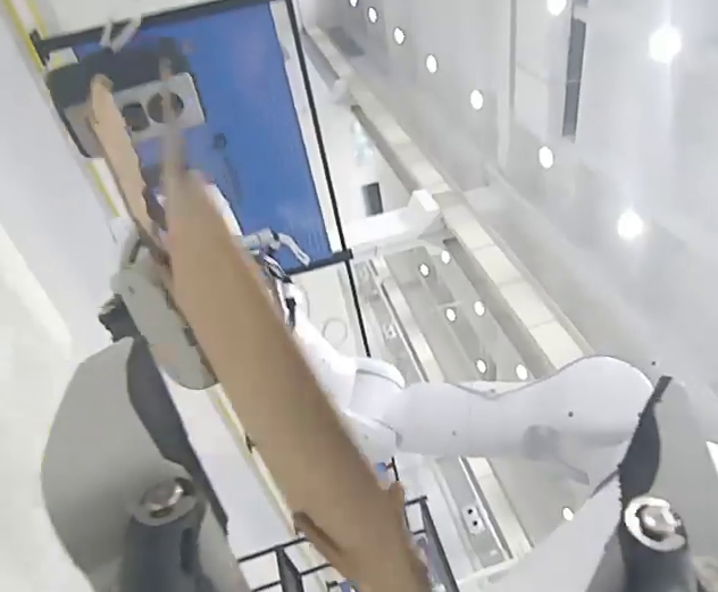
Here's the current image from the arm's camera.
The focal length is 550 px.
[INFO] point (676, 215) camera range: 444 centimetres
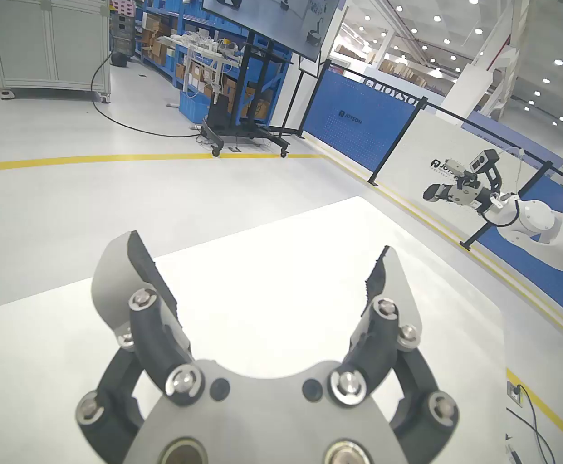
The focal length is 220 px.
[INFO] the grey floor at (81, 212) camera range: 105 centimetres
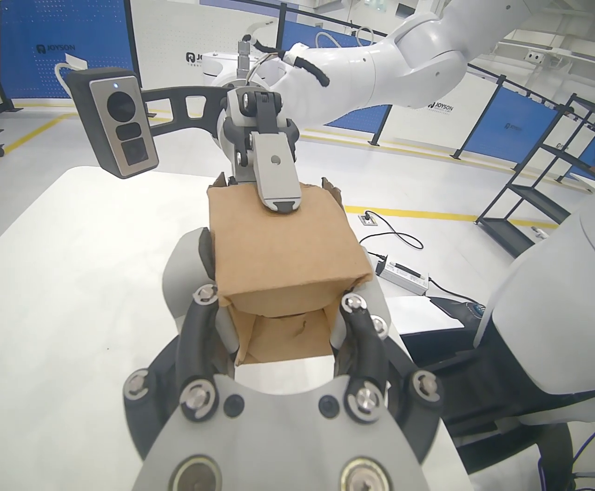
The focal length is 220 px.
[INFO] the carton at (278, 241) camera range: 10 centimetres
